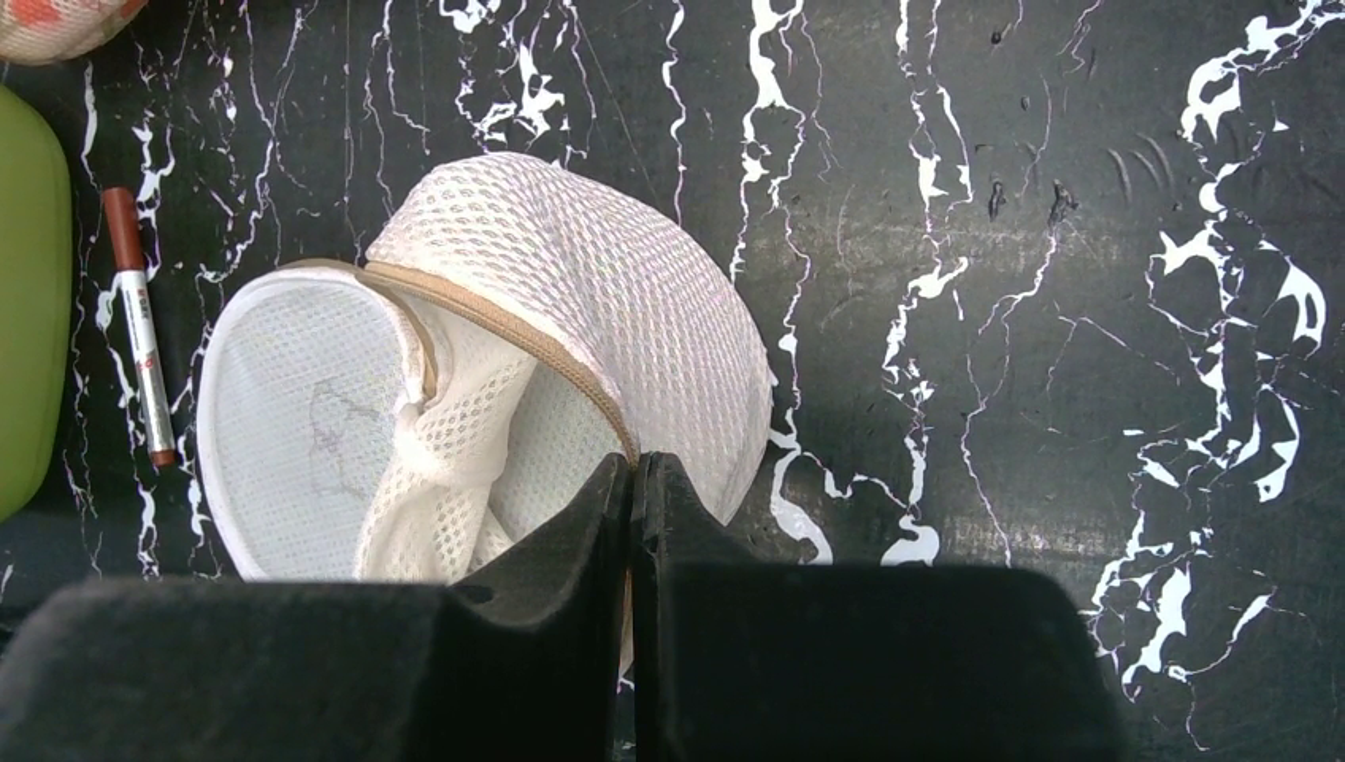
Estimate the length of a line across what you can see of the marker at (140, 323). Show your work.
True size ≈ 14.2 cm
Opposite edges: (116, 188), (167, 466)
Size in pixels = √((167 − 116)² + (466 − 188)²) = 283 px
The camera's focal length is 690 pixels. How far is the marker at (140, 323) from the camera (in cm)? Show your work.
Depth = focal length × true size ÷ size in pixels = 690 × 14.2 ÷ 283 = 34.6 cm
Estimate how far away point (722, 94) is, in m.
0.269
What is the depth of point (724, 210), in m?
0.272
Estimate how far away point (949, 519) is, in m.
0.256
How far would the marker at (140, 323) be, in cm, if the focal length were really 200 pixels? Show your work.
Depth = focal length × true size ÷ size in pixels = 200 × 14.2 ÷ 283 = 10.0 cm
